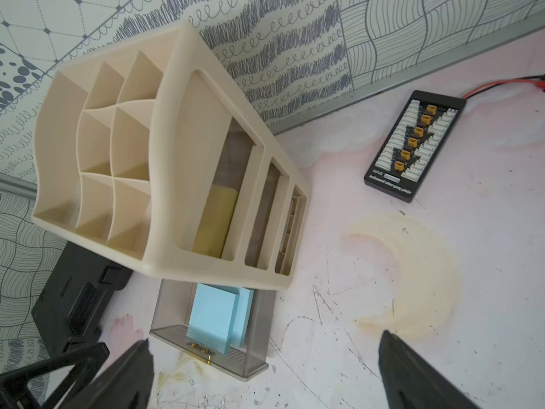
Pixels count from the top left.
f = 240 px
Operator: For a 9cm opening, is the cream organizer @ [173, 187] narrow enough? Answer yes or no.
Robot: no
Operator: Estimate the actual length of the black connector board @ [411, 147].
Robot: 14.5cm
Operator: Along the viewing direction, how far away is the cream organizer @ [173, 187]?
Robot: 15.8cm
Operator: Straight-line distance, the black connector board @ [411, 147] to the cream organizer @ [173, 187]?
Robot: 31.9cm
